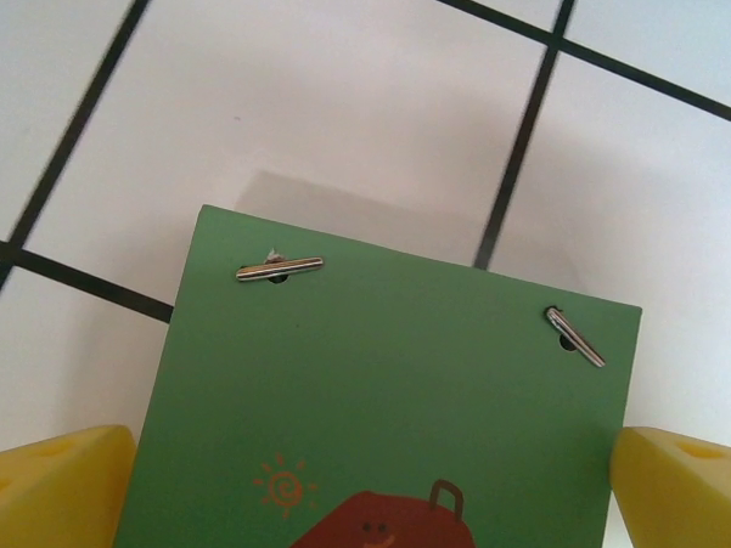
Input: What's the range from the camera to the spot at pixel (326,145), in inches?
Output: 4.5 inches
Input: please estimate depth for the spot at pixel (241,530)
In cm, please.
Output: 8.7 centimeters
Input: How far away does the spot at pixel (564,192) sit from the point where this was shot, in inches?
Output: 4.7 inches
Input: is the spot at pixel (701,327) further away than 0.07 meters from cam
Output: Yes
